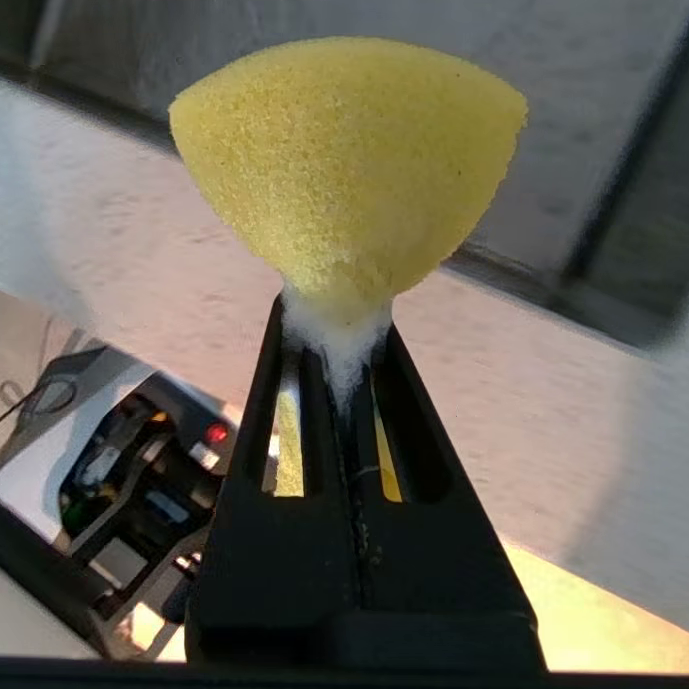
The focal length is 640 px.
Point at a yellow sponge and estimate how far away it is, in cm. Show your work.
Position in the image: (346, 135)
Edges: (273, 48), (455, 248)
Span in pixels = sqrt((455 - 273)^2 + (248 - 48)^2) = 270 px
True span ≈ 4.3 cm
Distance from the camera = focal length * true span / span in pixels = 640 * 4.3 / 270 = 10.2 cm
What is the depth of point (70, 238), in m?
0.331
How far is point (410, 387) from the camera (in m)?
0.097
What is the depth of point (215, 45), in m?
0.535
